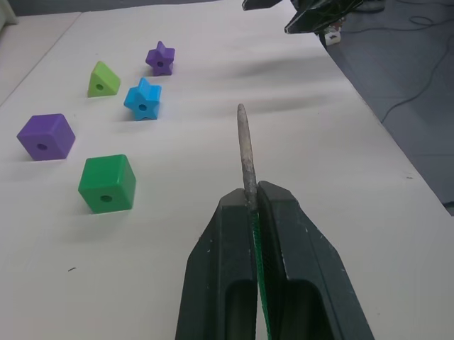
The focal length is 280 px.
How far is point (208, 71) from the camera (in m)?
0.341
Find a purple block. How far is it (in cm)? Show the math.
Location: (47, 137)
Endpoints: (44, 114), (47, 160)
Apparent size = √((47 − 44)² + (160 − 114)²) = 46 px
Real size ≈ 3.9 cm
Depth = focal length × real size ÷ apparent size = 280 × 3.9 ÷ 46 = 23.7 cm
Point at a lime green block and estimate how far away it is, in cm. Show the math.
Location: (108, 180)
Endpoints: (78, 187), (135, 180)
Apparent size = √((135 − 78)² + (187 − 180)²) = 57 px
Real size ≈ 4.1 cm
Depth = focal length × real size ÷ apparent size = 280 × 4.1 ÷ 57 = 20.1 cm
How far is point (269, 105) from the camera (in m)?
0.283
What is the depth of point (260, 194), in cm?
8.9
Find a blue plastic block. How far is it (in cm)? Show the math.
Location: (142, 98)
Endpoints: (140, 119), (145, 78)
Apparent size = √((145 − 140)² + (119 − 78)²) = 41 px
Real size ≈ 4.1 cm
Depth = focal length × real size ÷ apparent size = 280 × 4.1 ÷ 41 = 28.0 cm
